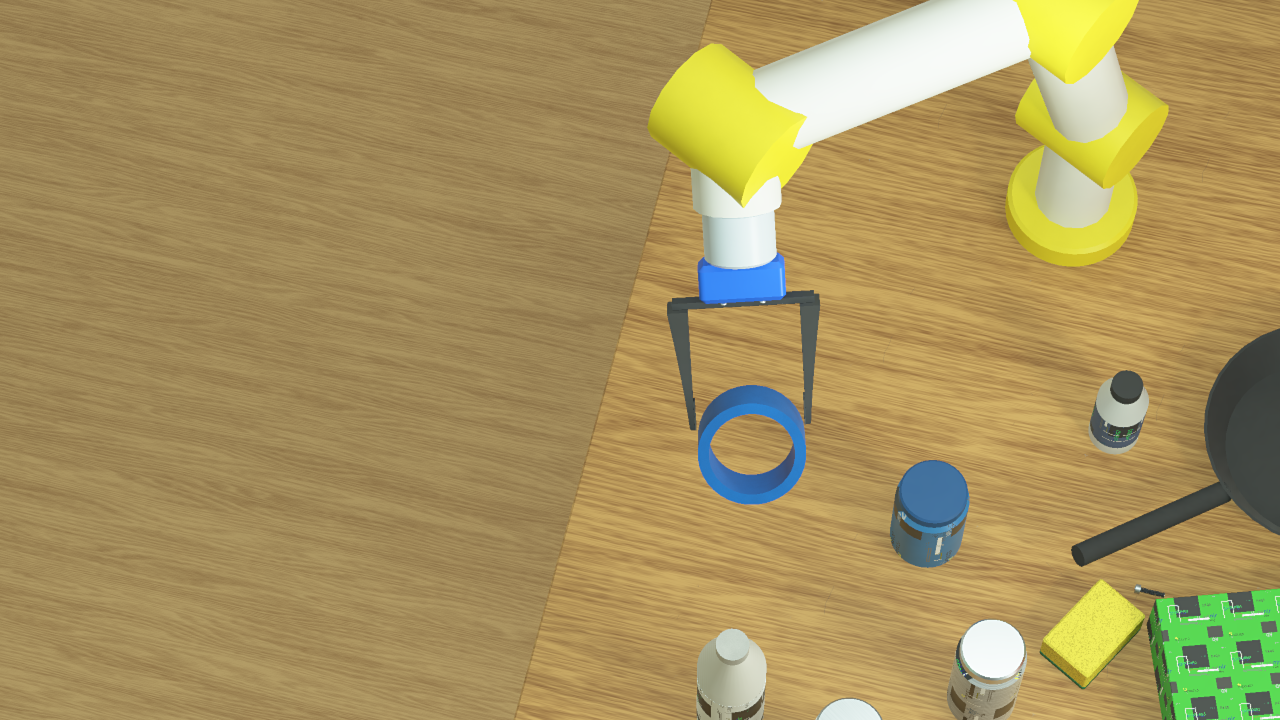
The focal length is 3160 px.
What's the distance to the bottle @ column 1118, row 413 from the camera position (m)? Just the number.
3.02
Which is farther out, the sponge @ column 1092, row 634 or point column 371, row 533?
point column 371, row 533
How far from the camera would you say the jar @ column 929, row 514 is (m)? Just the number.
2.95
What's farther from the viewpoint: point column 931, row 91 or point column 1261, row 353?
point column 1261, row 353
